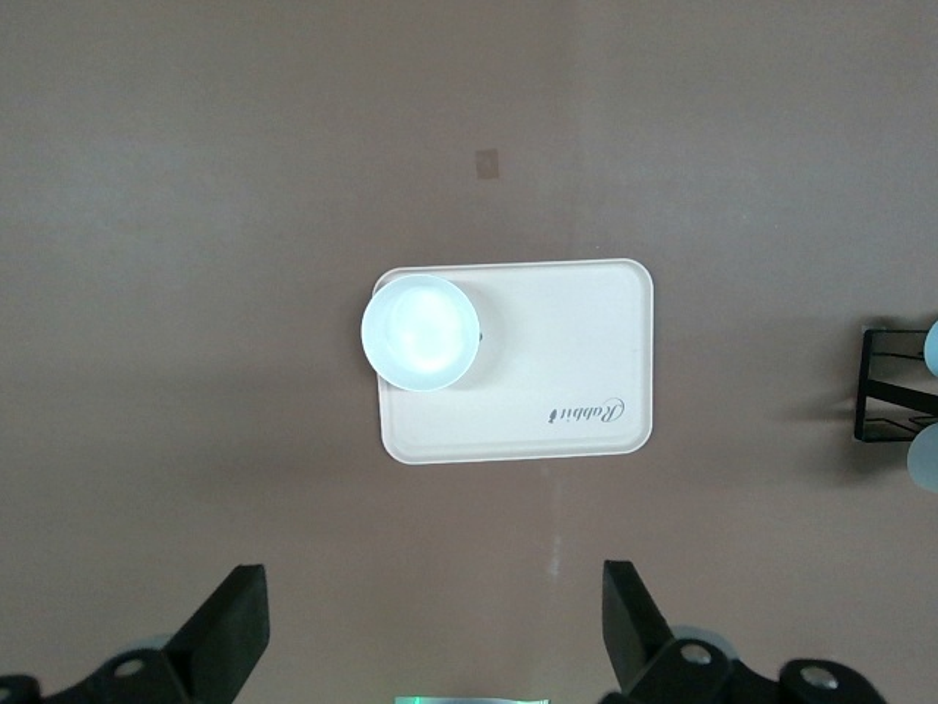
> Distance from the bowl @ <421, 333> to the tray @ <572, 352>, in centimeters? A rough figure will do. Write numbers in words.
Seventeen centimetres.
> Quick one: is the bowl @ <421, 333> under 20 centimetres wide? Return a boolean.
True
